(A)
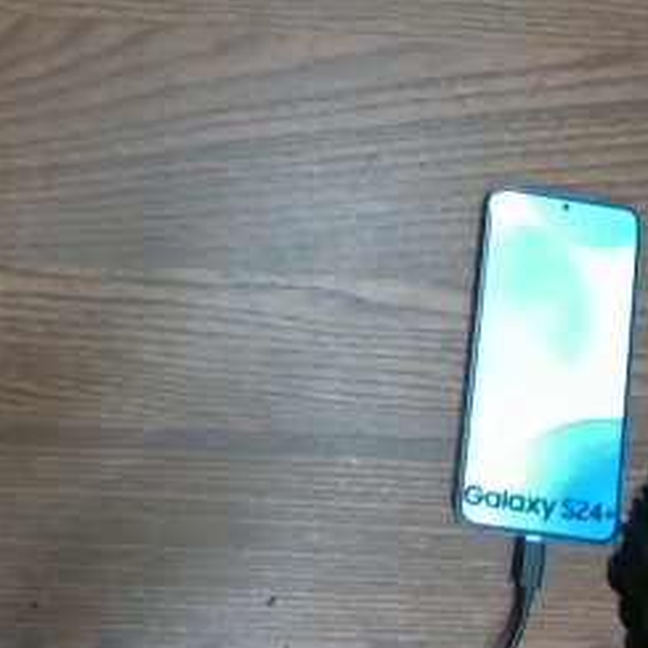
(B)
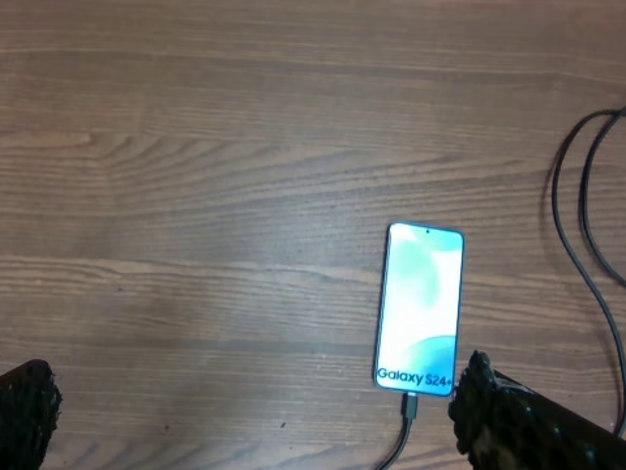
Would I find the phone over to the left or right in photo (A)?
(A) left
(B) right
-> B
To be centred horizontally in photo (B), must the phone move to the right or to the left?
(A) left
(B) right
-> A
